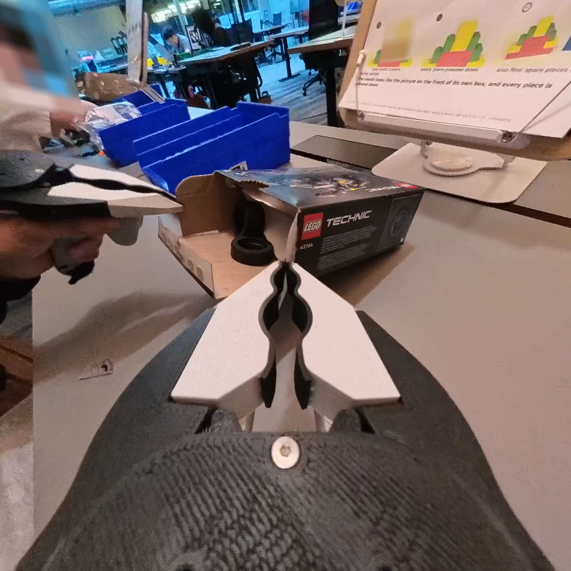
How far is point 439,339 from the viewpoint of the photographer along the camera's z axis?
0.225 meters

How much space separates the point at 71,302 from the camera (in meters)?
0.355

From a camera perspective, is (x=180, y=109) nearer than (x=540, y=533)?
No

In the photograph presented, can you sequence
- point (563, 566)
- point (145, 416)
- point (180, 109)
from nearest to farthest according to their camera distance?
point (145, 416), point (563, 566), point (180, 109)

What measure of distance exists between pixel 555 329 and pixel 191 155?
52.3 cm

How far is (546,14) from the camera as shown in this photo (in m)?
0.224

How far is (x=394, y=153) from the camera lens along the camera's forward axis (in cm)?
48.5

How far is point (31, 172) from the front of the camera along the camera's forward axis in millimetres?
200

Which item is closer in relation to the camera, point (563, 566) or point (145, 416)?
point (145, 416)

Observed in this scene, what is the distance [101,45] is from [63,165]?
6856 mm

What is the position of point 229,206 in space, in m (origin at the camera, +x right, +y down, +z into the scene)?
(-0.063, -0.089, 0.271)

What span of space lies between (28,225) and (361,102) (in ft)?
1.409

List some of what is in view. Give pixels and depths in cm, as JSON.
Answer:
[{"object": "lego box", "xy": [355, 228], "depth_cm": 21.6}]

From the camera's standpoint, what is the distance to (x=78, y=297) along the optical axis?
36.0cm

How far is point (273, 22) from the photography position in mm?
4892

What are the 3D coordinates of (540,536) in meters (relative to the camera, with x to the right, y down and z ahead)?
(0.148, 0.145, 0.139)

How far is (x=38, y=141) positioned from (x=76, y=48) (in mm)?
5832

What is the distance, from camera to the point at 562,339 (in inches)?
8.11
